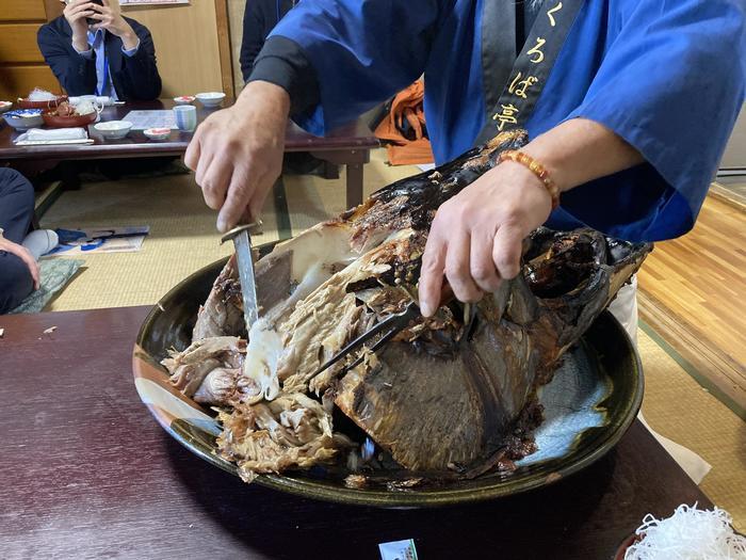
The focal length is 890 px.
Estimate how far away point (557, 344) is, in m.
1.116
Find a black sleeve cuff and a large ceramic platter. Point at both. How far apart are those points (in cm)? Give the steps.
Black sleeve cuff: at (288, 73), depth ≈ 115.1 cm
Large ceramic platter: at (560, 440), depth ≈ 105.0 cm
Gap in the image plane ≈ 56.5 cm
Depth gap = 115.1 − 105.0 = 10.1 cm
Straight-line distance = √(gap in the image plane² + depth gap²) = √(56.5² + 10.1²) = 57.4 cm
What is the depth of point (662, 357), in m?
1.658
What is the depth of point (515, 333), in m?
1.093
